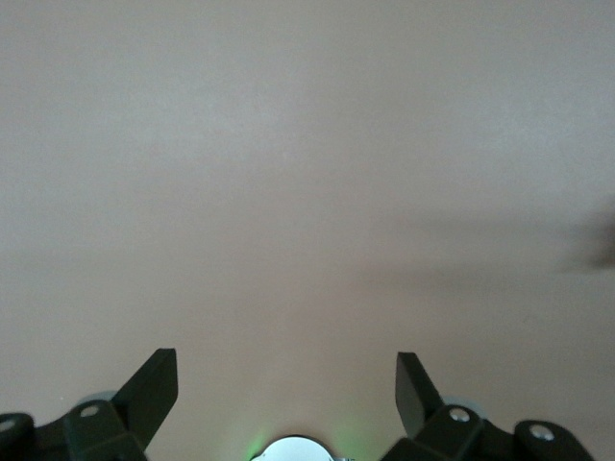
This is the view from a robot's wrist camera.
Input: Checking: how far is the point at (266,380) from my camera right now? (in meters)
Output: 0.671
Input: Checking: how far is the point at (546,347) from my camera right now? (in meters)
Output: 0.621
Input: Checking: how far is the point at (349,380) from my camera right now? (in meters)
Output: 0.659
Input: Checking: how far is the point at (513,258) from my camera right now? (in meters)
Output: 0.595
